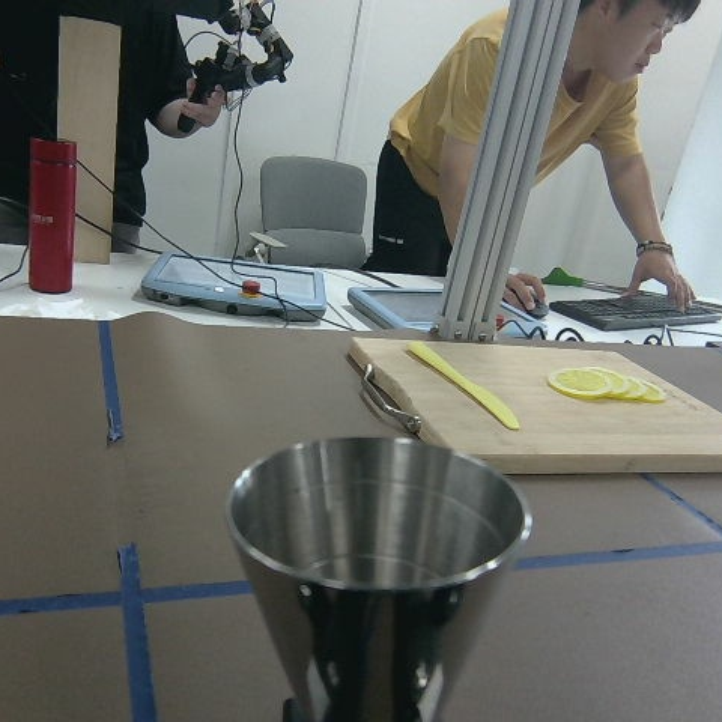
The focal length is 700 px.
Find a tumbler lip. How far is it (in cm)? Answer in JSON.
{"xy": [455, 579], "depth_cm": 17.0}
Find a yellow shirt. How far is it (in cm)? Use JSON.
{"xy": [448, 104], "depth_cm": 158.2}
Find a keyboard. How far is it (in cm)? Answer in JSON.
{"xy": [635, 312], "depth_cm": 145.6}
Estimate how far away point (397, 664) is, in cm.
17.7
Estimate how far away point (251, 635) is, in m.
0.33
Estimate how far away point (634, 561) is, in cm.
43.8
